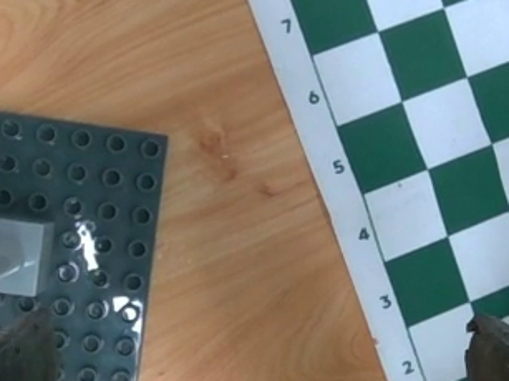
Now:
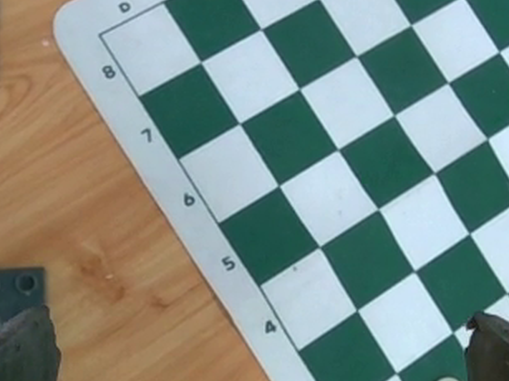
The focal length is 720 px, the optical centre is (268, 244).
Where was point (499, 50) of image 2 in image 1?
out of view
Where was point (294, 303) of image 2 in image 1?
[391, 217]
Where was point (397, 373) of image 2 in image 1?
[469, 301]
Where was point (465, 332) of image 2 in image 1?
out of view
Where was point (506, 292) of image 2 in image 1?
out of view
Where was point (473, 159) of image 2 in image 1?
out of view
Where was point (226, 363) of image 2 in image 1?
[316, 259]
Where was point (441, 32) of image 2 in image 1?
out of view
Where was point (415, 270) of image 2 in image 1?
out of view
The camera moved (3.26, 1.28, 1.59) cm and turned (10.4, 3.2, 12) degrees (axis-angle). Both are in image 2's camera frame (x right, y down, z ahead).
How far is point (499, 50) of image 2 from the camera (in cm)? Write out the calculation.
Same point in image 1: out of view, so can't triangulate
Estimated depth ≈ 39.5 cm
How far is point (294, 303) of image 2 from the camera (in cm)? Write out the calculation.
Same point in image 1: (391, 217)
Lens distortion: small
Without the rotation = (391, 217) rotated by (-10.4, -3.2, -12) degrees = (356, 326)
Shift in x = 356 - 294 = 62 px
Pixels from centre = 356 - 268 = 88 px
Depth = (focal length · move right - pixels from centre · move ahead) / shift = (720 · 3.26 - 88 · 1.59) / 62 = (2347.2 - 139.92) / 62 = 2207.28 / 62 = 35.6 cm
